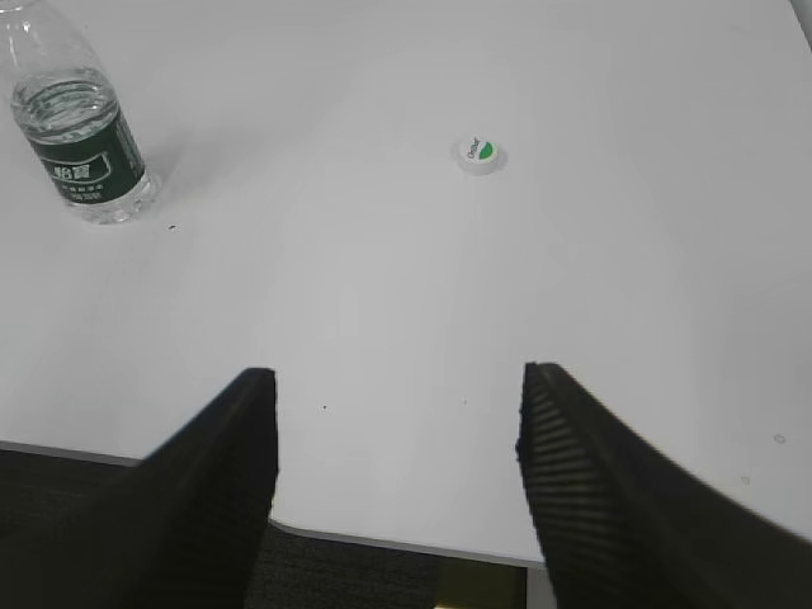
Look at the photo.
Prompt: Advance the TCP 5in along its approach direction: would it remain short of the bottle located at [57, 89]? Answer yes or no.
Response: Yes

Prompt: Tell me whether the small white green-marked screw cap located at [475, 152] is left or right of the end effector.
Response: right

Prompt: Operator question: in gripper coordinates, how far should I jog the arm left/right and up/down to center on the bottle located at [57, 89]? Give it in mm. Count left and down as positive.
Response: 190, -25

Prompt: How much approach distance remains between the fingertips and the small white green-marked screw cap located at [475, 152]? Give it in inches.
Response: 14.9

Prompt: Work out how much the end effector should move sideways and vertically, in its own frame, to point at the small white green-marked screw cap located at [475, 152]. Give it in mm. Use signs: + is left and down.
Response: -63, 36

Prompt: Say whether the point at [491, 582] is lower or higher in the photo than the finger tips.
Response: Lower

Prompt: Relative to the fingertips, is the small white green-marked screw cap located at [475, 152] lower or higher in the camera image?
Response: Higher

